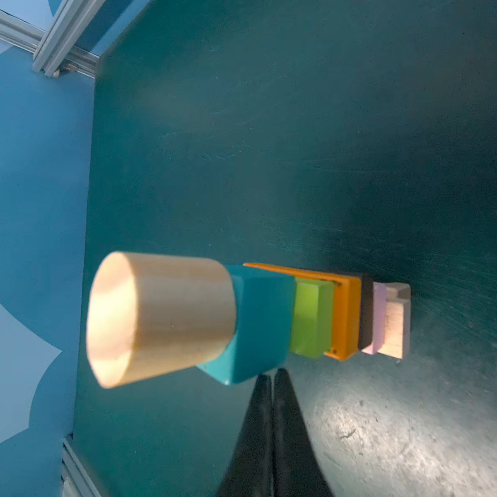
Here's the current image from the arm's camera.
Query: Turn this photo 90° to the right: does the tan cylinder seen at [161, 301] end up above or below the lime green brick seen at [310, 332]?
Result: Above
Query: To move the tan cylinder seen at [161, 301] toward the middle of the image, do I slide it left or right?
Result: Right
Query: Suppose the lens is sharp at the distance of the lime green brick seen at [310, 332]. Is the tan cylinder seen at [161, 301] blurry from being in front of the focus or behind the focus?
Result: In front of the focus
